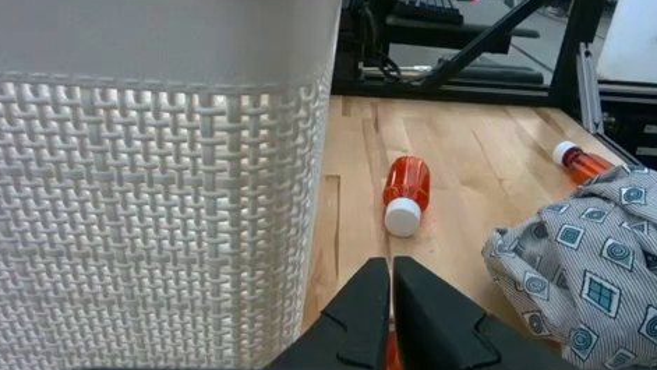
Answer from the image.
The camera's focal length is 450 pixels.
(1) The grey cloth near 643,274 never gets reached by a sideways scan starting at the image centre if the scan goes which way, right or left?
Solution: left
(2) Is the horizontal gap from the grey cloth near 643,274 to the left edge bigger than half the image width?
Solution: yes
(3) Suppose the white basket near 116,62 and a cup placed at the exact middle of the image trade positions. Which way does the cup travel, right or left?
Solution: left
